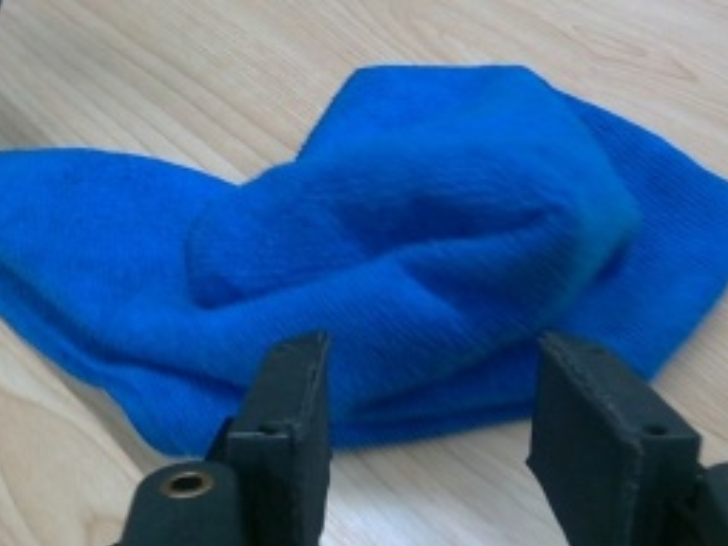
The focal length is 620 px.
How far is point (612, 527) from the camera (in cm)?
7.5
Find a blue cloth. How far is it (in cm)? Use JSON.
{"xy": [479, 217], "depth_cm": 15.1}
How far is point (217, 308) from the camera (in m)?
0.167
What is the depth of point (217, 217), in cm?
17.3
